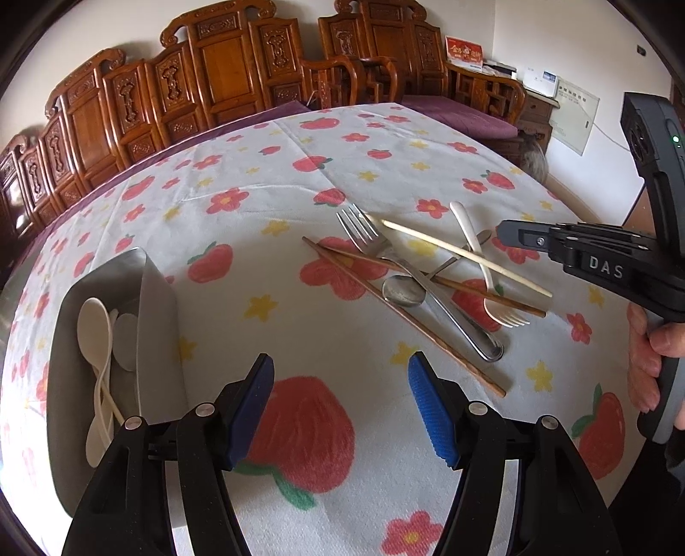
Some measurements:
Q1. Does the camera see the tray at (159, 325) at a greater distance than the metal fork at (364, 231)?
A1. no

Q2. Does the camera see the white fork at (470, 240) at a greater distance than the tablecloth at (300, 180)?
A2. no

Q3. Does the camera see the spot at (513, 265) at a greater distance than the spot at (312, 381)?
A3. yes

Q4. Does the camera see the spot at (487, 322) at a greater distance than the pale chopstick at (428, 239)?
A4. no

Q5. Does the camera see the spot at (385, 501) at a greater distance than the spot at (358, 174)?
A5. no

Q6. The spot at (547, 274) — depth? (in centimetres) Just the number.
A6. 20.4

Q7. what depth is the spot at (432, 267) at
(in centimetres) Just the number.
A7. 21.1

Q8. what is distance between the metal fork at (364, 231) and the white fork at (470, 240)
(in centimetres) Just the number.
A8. 9.9

